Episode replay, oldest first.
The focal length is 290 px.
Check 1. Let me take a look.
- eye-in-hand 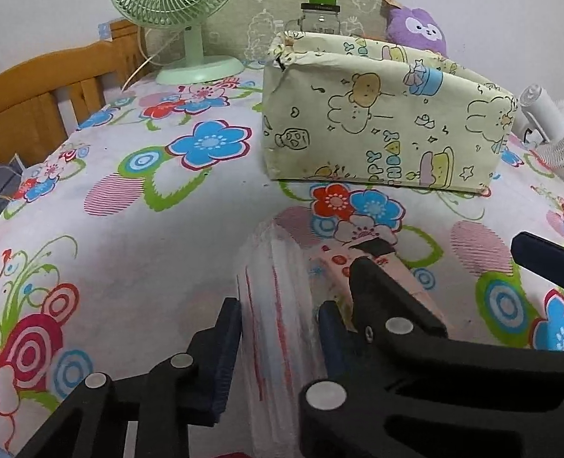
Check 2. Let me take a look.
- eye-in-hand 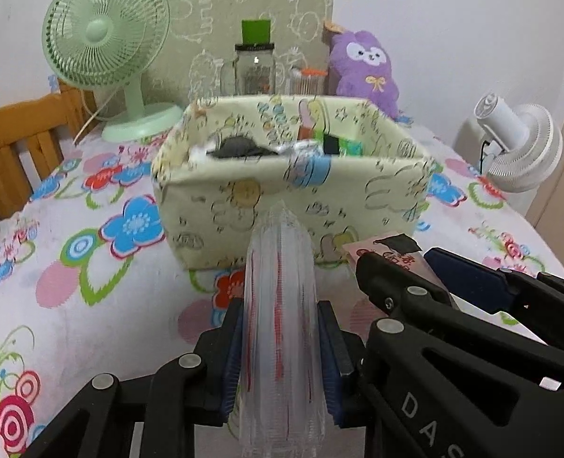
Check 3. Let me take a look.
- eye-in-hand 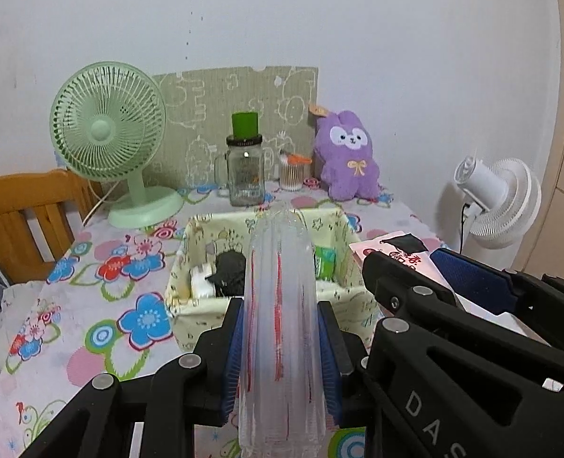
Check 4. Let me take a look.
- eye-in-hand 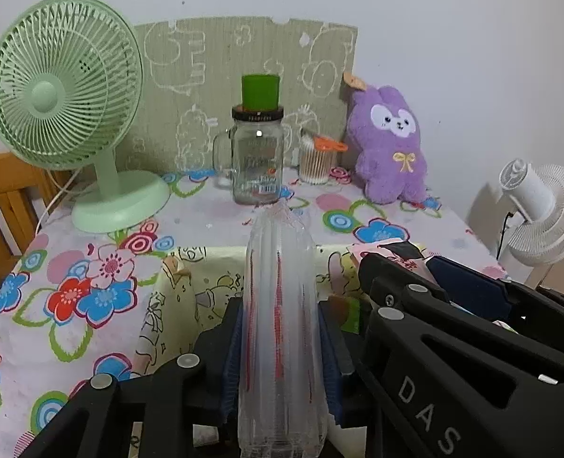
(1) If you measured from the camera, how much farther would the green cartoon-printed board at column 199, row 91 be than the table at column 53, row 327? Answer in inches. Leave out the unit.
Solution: 8.9
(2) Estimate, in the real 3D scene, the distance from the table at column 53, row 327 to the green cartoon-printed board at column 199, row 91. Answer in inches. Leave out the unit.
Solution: 16.6
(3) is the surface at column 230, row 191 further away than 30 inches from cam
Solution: no
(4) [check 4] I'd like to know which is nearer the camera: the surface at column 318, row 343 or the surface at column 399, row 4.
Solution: surface at column 318, row 343
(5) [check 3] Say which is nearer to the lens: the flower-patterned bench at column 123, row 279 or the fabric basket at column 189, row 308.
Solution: fabric basket
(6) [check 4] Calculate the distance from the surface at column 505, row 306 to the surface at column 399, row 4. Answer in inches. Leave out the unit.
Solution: 22.0
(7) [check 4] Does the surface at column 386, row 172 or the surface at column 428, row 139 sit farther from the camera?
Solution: surface at column 428, row 139
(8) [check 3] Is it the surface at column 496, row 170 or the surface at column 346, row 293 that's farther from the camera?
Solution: surface at column 496, row 170
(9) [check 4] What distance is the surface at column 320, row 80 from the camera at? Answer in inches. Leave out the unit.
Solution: 18.6
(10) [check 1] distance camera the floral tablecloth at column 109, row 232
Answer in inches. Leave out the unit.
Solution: 7.0
